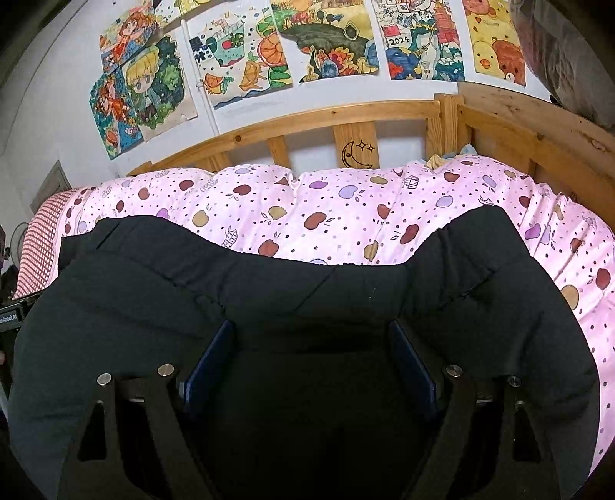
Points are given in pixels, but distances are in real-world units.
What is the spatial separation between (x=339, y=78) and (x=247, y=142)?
0.323 metres

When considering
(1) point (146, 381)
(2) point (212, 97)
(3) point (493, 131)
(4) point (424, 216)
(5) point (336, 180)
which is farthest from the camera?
(2) point (212, 97)

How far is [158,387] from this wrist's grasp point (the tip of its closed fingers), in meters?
0.087

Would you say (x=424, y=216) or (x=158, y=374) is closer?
(x=158, y=374)

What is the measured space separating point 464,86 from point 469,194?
56.9cm

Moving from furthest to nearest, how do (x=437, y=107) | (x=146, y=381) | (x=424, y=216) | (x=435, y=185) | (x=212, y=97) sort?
1. (x=212, y=97)
2. (x=437, y=107)
3. (x=435, y=185)
4. (x=424, y=216)
5. (x=146, y=381)

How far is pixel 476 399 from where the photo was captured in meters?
0.054

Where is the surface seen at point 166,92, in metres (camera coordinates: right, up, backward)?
(-0.467, 0.549, -0.523)

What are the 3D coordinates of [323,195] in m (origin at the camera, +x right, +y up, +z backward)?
(0.013, 0.057, -0.203)

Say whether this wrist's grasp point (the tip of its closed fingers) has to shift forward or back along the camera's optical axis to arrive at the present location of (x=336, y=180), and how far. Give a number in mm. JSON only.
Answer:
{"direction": "forward", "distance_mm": 89}

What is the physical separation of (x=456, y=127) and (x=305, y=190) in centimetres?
57.6

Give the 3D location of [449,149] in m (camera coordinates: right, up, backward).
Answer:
(0.402, 0.318, -0.539)

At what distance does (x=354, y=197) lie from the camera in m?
0.198

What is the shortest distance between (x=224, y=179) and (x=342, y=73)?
1.751ft

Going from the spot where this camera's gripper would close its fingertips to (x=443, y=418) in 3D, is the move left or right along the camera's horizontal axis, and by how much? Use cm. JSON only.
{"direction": "right", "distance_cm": 3.8}

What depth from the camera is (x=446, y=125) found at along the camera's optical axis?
497 mm

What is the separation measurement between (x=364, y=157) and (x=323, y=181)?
476 millimetres

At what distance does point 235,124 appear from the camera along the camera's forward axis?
0.620m

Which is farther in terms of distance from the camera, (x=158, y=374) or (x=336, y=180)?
(x=336, y=180)

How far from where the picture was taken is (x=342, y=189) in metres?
0.207

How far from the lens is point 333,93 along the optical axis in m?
0.548

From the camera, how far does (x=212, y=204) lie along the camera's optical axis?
0.221m

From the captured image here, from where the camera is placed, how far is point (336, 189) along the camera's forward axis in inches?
8.18

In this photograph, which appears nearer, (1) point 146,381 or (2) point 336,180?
(1) point 146,381

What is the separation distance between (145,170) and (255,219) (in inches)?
30.10

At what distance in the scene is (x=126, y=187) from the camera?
25.4 cm

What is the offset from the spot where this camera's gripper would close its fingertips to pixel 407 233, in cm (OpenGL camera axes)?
(7.0, 5.6, -3.2)
